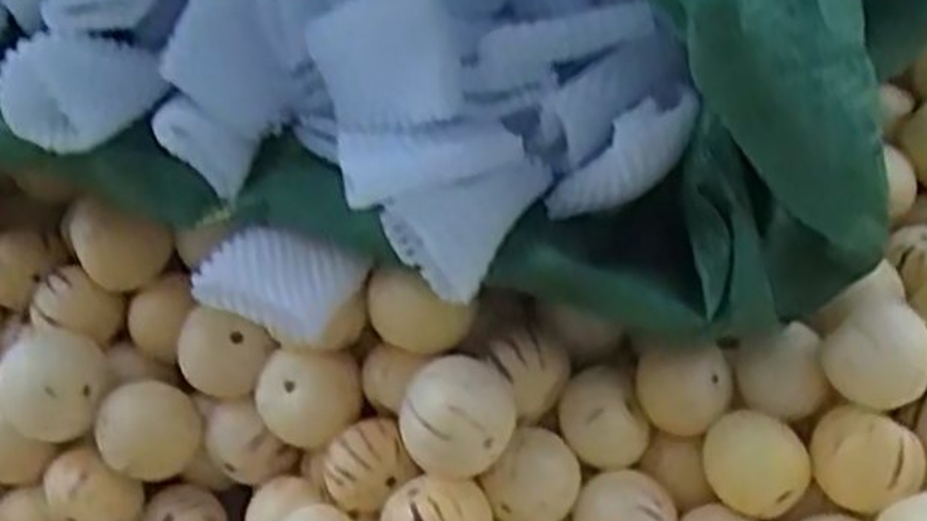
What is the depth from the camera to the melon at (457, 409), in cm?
47.5
